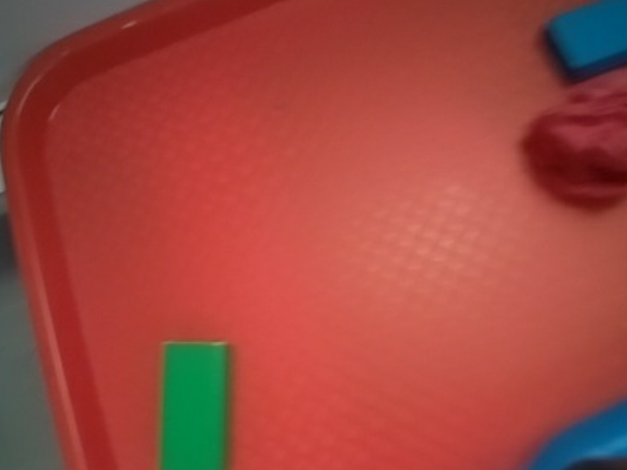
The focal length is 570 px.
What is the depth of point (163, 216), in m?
0.307
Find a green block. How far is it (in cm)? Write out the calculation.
Location: (197, 366)
Edge pixels: (163, 410), (228, 413)
Apparent size = sqrt((228 - 163)**2 + (413 - 410)**2) = 65 px
Physical size ~ 3.4 cm
Distance = focal length * physical size / apparent size = 570 * 3.4 / 65 = 29.8 cm
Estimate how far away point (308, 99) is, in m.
0.304
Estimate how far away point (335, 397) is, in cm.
28.9
